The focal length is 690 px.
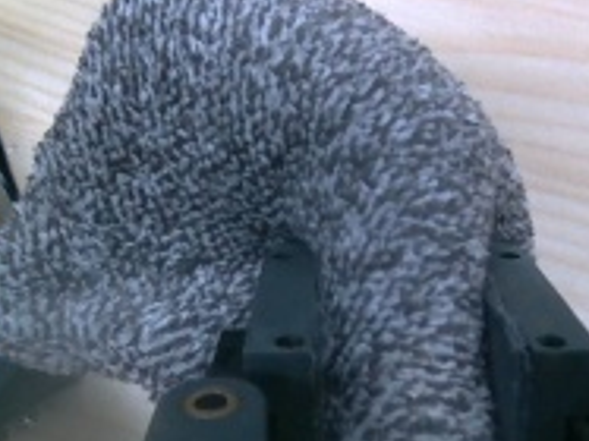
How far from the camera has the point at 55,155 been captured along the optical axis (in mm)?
94

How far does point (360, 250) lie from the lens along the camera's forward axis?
0.260 ft

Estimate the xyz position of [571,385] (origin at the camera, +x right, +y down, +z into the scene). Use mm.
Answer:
(28, 17, 66)

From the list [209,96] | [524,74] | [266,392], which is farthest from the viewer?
[524,74]

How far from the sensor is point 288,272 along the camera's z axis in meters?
0.083

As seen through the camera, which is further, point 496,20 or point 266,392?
point 496,20

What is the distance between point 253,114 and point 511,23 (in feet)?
0.416

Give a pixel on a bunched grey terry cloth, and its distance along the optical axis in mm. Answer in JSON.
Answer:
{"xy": [294, 143], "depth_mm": 87}

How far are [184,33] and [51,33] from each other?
0.481 ft

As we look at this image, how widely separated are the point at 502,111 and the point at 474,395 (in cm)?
11.8

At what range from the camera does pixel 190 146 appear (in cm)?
9.1

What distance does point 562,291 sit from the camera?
0.149m

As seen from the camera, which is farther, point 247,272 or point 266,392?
point 247,272

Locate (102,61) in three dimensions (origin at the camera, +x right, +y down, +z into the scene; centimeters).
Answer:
(-2.5, -2.1, 9.2)

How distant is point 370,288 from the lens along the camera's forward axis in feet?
0.252

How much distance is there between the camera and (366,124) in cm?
8.3

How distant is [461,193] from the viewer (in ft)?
0.261
